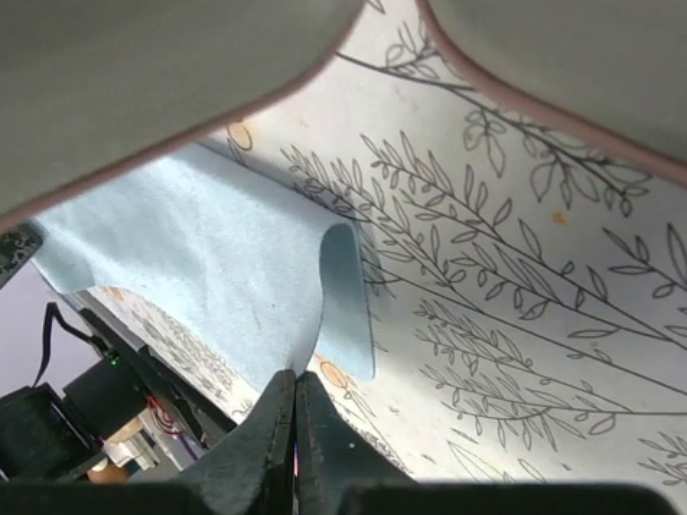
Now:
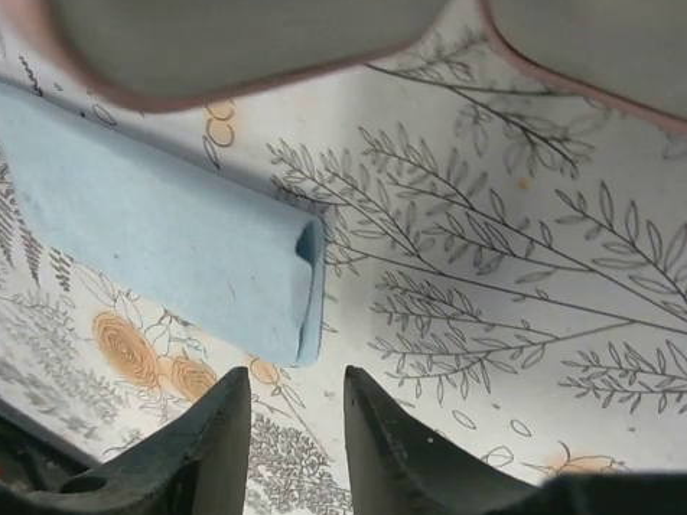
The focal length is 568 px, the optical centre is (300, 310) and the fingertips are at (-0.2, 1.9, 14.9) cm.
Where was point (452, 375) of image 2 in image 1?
[511, 422]
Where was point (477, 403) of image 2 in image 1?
[543, 457]
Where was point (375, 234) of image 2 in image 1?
[403, 257]
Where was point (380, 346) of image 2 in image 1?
[432, 375]
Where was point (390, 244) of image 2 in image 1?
[419, 270]
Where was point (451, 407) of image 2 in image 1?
[516, 454]
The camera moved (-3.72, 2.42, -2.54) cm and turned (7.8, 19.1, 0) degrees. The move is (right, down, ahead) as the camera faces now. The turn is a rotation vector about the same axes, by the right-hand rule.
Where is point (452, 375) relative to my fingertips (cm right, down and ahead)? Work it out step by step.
In image 1: (511, 422)
Lens distortion: small
Without the rotation = (511, 422) rotated by (-7.8, -19.1, 0) degrees = (316, 496)
Shift in x = 316 - 452 = -136 px
Pixels from centre = 316 - 300 = 16 px
Depth = (focal length * move right - pixels from centre * move ahead) / shift = (568 * (-3.72) - 16 * (-2.54)) / (-136) = (-2112.96 - (-40.64)) / (-136) = -2072.32 / (-136) = 15.2 cm
Right of the camera = (x - centre x) * depth / focal length = (452 - 300) * 15.2 / 568 = 4.1 cm
Down from the camera = (y - centre y) * depth / focal length = (375 - 310) * 15.2 / 568 = 1.7 cm
From the fingertips = (right, down, depth) - fingertips = (4.1, 1.7, 15.2) - (-0.2, 1.9, 14.9) = (4.3, -0.2, 0.3) cm
Between the fingers? maybe
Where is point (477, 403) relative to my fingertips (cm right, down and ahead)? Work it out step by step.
In image 1: (543, 457)
Lens distortion: small
Without the rotation = (543, 457) rotated by (-7.8, -19.1, 0) degrees = (346, 528)
Shift in x = 346 - 477 = -131 px
Pixels from centre = 346 - 300 = 46 px
Depth = (focal length * move right - pixels from centre * move ahead) / shift = (568 * (-3.72) - 46 * (-2.54)) / (-131) = (-2112.96 - (-116.84)) / (-131) = -1996.12 / (-131) = 15.2 cm
Right of the camera = (x - centre x) * depth / focal length = (477 - 300) * 15.2 / 568 = 4.7 cm
Down from the camera = (y - centre y) * depth / focal length = (403 - 310) * 15.2 / 568 = 2.5 cm
From the fingertips = (right, down, depth) - fingertips = (4.7, 2.5, 15.2) - (-0.2, 1.9, 14.9) = (4.9, 0.6, 0.3) cm
Between the fingers? maybe
